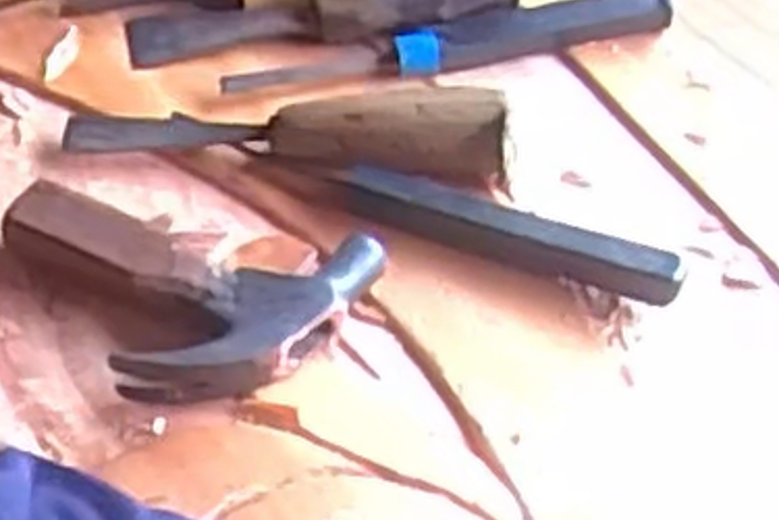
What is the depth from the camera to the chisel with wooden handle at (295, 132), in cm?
60.4
